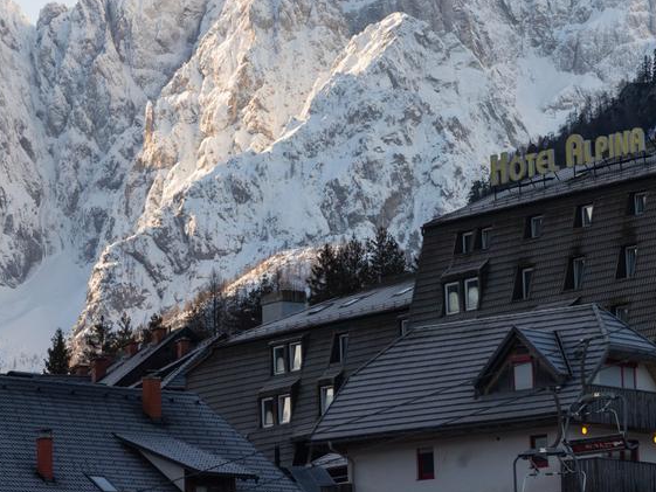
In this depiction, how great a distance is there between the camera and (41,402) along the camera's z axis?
79.7m

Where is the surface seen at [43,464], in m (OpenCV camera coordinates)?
(-9.31, 7.16, 74.57)

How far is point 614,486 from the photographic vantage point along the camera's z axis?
77.6 m

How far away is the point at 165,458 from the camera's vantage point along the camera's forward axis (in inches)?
3076

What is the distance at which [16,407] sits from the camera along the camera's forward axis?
78609mm

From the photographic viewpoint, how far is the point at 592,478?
251ft

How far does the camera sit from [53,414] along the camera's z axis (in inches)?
3123

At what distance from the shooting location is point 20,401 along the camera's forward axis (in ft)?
260

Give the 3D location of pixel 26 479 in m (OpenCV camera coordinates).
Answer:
(-9.77, 7.58, 73.76)

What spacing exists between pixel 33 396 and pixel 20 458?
4.99m

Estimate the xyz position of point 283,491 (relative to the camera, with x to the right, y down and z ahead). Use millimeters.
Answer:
(-1556, 8595, 79799)

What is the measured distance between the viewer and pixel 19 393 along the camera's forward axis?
79543mm

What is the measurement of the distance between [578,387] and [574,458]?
24.7 feet

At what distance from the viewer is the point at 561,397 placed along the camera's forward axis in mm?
79263
